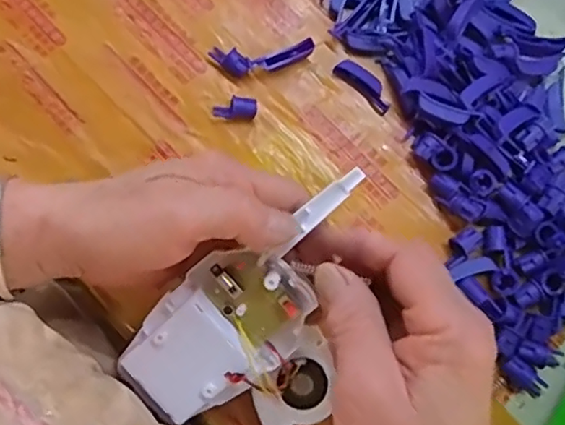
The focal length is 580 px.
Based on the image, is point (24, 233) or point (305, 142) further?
point (305, 142)

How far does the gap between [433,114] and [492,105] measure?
0.134 ft

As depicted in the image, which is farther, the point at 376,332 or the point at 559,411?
the point at 559,411

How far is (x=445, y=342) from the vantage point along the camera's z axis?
0.233 meters

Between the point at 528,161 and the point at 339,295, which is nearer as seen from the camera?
the point at 339,295

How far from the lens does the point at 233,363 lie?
0.296 m

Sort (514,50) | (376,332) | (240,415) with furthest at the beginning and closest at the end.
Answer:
(514,50) > (240,415) > (376,332)

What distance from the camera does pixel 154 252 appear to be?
0.257 meters

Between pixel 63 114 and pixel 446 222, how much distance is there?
248 mm

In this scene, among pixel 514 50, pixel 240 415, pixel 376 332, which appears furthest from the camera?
pixel 514 50

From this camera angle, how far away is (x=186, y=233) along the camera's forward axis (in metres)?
0.251

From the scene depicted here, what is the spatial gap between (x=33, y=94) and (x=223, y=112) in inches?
4.75

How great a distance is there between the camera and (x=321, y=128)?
370 millimetres

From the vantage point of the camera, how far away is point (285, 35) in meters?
0.376

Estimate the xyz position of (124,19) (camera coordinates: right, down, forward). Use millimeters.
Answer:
(-103, -125, 365)

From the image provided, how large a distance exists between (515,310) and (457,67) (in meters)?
0.152

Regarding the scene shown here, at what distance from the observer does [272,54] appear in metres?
0.364

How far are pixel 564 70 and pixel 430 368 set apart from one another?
0.809 feet

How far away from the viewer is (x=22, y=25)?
1.195ft

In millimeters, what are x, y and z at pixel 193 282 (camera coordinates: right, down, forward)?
(-46, 36, 300)

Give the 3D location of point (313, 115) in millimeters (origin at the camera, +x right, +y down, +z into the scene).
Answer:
(20, -63, 371)

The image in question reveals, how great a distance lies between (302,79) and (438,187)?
0.359ft

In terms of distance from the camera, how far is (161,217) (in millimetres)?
245
